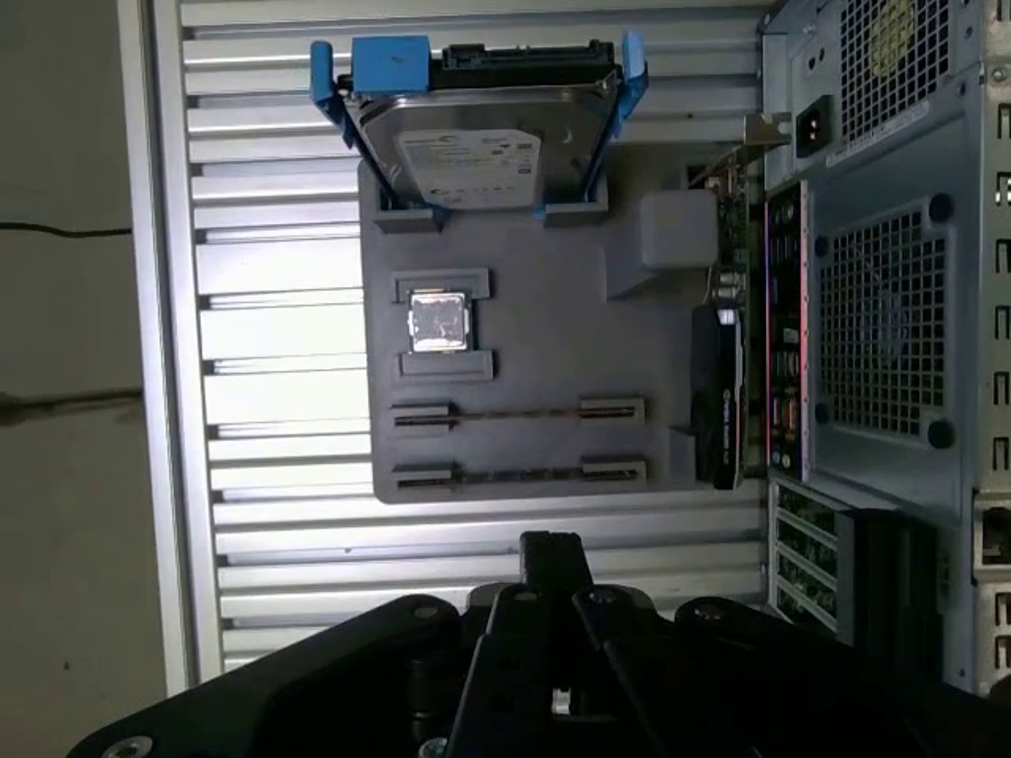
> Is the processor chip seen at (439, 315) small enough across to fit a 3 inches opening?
yes
